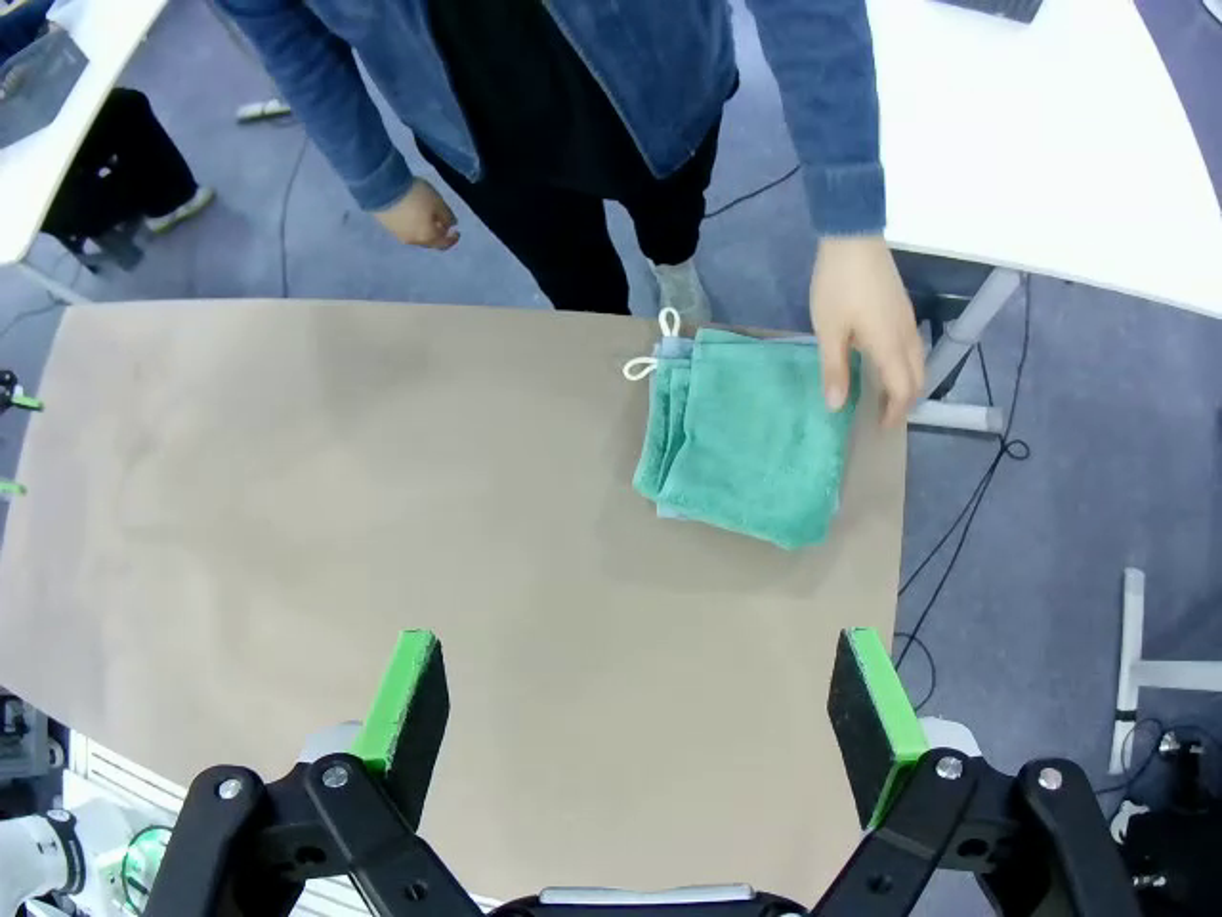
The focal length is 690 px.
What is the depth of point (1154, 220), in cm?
66.1
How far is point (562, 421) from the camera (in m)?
0.682
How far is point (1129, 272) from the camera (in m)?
0.652
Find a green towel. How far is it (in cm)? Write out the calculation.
Position in the image: (755, 449)
Edge pixels: (648, 417), (847, 451)
Size in the image = sqrt((847 - 648)^2 + (451 - 417)^2) = 202 px
True size ≈ 18.5 cm
Depth = focal length * true size / size in the image = 690 * 18.5 / 202 = 63.2 cm
